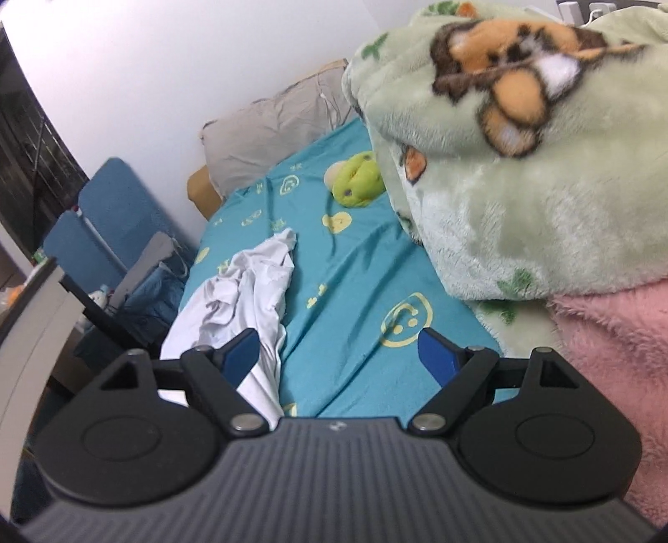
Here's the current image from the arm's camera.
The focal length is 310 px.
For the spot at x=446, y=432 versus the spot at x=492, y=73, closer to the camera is the spot at x=446, y=432.
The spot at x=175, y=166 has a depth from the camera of forty-nine inches.
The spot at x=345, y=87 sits sixteen inches from the camera.
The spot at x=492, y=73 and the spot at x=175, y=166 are fifty-six inches apart.
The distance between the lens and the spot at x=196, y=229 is fifty-six inches.
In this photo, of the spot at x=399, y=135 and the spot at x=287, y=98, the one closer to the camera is the spot at x=399, y=135.
